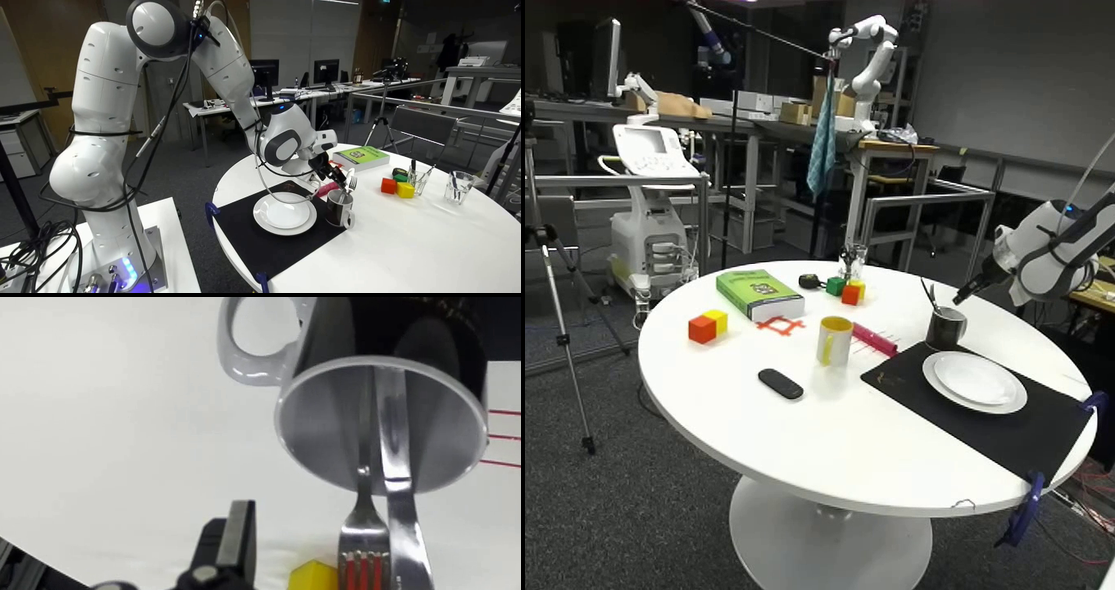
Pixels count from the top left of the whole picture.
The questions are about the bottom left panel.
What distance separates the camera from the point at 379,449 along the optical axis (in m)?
0.245

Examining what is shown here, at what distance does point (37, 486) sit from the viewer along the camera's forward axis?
547 millimetres

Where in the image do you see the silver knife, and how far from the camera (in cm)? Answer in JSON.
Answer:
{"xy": [410, 564], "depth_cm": 22.9}

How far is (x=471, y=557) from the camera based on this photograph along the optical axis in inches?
19.23

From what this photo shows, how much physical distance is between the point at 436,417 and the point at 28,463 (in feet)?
1.337

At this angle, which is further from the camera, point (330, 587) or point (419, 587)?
point (330, 587)

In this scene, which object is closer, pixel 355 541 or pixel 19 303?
pixel 355 541

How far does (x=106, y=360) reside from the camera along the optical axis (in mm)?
376

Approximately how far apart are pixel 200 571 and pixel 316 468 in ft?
0.458

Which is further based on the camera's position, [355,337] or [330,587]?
[330,587]

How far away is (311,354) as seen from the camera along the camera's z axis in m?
0.211

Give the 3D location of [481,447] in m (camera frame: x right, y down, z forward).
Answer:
(0.089, 0.002, 0.209)

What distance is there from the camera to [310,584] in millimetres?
546

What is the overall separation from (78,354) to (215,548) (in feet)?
0.940

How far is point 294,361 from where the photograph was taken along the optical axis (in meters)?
0.222

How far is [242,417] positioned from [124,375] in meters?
0.088

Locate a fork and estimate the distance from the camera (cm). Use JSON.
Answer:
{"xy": [362, 538], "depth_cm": 24.5}

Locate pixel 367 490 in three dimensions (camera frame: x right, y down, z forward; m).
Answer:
(0.050, 0.022, 0.247)

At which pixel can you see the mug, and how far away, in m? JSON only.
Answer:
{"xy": [408, 299], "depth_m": 0.208}

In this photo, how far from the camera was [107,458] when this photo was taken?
479 millimetres
